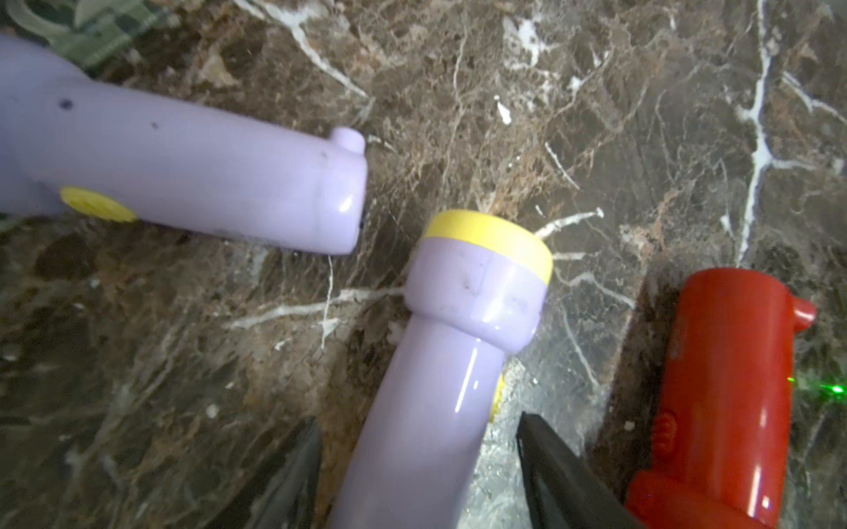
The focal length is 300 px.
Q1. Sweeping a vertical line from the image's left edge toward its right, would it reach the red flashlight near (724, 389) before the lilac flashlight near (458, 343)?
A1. no

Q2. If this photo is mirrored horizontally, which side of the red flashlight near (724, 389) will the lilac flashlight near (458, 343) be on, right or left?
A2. right

